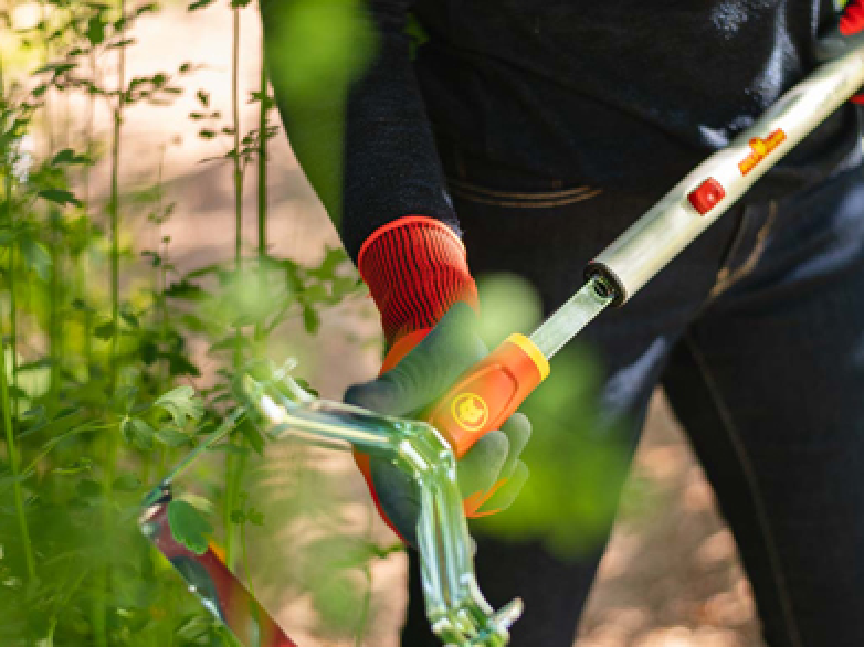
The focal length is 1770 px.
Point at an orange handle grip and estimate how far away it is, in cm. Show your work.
Pixel: (489, 391)
Edge pixels: (443, 436), (535, 347)
Apparent span = √((535 - 443)² + (436 - 347)²) = 128 px
Physical span ≈ 7.9 cm
Distance from the camera = focal length × physical span / apparent span = 1770 × 7.9 / 128 = 109.2 cm
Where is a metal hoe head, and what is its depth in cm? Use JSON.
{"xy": [436, 553], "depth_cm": 98.6}
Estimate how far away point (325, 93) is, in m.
1.27
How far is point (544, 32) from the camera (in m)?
1.32
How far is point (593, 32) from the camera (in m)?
1.33
